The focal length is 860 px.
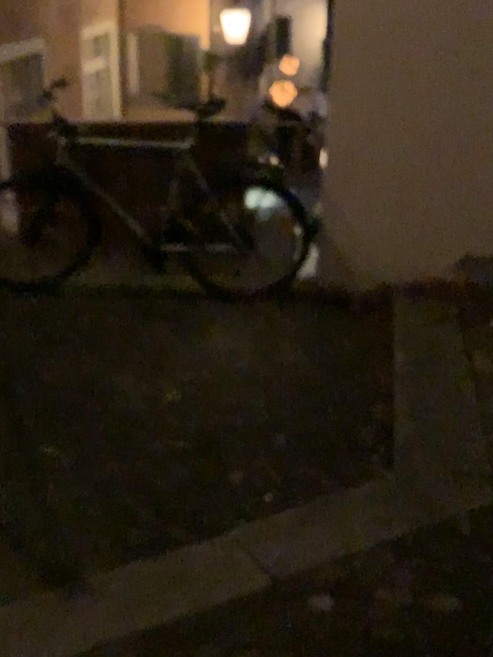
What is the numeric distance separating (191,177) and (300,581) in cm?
271

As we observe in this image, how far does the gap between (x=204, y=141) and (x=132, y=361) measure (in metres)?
1.35

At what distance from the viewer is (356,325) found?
4.29m

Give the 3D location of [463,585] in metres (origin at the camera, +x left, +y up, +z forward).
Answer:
(-0.58, -0.69, 2.35)

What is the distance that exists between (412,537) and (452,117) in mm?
2343

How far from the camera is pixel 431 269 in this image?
14.7 feet

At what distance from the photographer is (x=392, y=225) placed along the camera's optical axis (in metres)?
4.43

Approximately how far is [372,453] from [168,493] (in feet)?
2.46

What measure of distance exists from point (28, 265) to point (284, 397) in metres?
1.84

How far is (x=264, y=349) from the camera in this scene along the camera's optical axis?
402cm

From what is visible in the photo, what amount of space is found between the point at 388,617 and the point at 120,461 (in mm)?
1259

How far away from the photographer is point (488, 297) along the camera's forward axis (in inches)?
170

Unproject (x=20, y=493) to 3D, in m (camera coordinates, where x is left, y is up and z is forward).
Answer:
(0.79, -0.57, 2.96)

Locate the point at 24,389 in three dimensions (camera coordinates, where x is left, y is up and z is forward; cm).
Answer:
(95, -26, 364)

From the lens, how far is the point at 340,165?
4343 mm

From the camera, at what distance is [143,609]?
226 centimetres

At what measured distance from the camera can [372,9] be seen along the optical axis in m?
4.03

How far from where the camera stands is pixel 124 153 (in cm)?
455
